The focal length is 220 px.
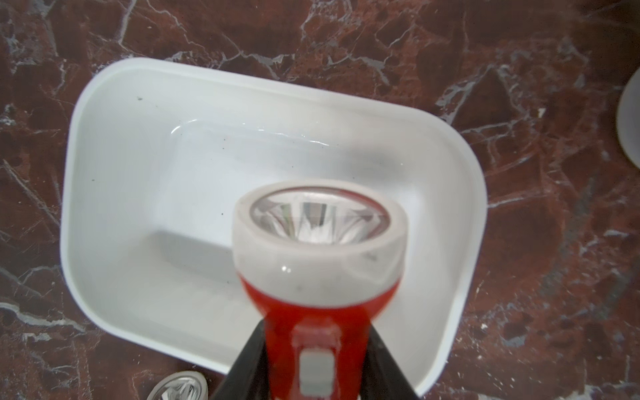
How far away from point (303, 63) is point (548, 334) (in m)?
0.28

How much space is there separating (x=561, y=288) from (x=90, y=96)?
1.143 feet

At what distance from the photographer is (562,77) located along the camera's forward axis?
160 millimetres

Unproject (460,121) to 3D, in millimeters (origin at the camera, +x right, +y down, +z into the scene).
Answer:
(112, -57, 171)

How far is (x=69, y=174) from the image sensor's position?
143 mm

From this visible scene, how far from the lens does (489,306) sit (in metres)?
0.18

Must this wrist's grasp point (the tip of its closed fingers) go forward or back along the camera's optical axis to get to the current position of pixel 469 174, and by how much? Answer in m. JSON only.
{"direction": "forward", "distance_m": 0.025}

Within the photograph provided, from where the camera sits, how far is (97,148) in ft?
0.47

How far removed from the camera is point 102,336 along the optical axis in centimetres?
23.0

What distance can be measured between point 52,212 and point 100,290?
14.0 cm

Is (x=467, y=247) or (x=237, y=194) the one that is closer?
(x=467, y=247)

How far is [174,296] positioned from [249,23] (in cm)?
20.9

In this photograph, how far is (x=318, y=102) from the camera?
120mm

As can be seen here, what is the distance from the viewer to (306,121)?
0.18 meters

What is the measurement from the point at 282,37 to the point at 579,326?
31.2 cm

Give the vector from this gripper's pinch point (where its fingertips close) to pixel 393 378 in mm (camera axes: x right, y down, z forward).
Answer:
(22, -4, -32)

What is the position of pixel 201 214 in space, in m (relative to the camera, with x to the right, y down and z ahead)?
(-0.099, 0.011, 0.201)

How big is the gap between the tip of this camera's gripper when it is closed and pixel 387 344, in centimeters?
8.8

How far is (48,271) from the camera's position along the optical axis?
23.3 centimetres

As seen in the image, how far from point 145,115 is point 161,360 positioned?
216mm

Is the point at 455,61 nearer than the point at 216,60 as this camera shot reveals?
Yes

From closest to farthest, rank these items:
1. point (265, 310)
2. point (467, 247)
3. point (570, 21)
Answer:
point (265, 310)
point (467, 247)
point (570, 21)

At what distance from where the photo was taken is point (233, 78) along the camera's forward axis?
0.414 feet

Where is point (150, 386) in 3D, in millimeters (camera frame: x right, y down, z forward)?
(-164, 174, 227)

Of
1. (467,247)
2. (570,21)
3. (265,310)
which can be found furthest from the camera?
(570,21)

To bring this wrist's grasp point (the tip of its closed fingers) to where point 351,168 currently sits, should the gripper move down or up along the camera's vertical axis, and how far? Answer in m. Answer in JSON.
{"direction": "up", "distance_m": 0.075}

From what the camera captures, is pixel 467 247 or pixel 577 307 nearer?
pixel 467 247
